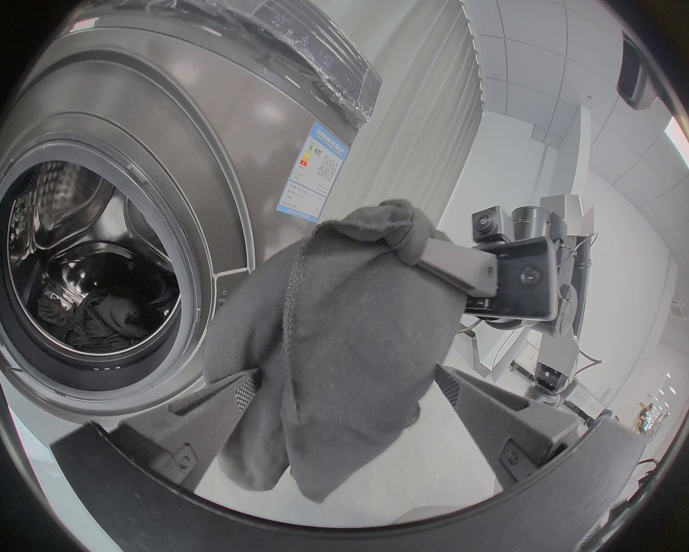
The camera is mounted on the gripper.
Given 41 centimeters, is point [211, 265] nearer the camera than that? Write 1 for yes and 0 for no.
1
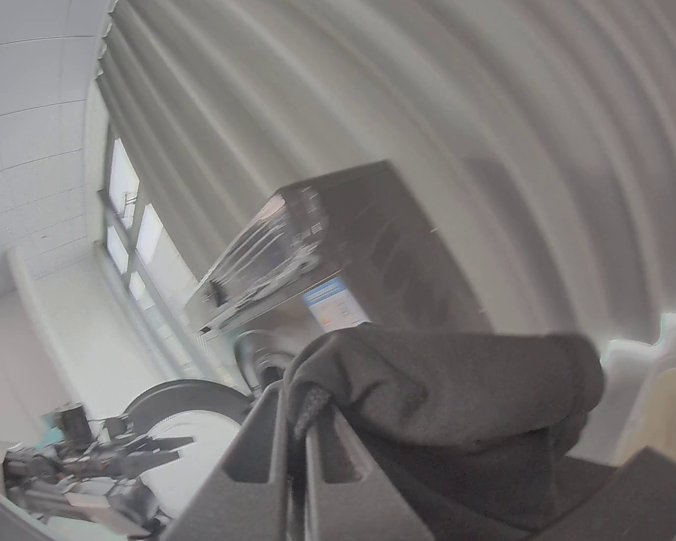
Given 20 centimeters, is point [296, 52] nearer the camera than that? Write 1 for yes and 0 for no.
0
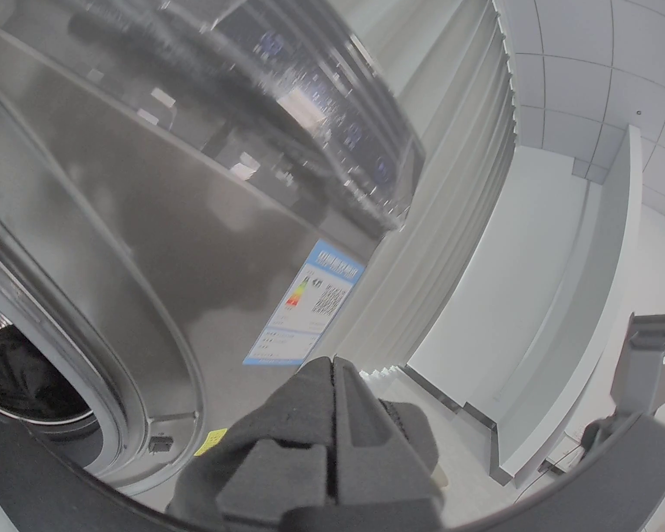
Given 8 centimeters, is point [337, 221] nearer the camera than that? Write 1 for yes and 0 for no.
0
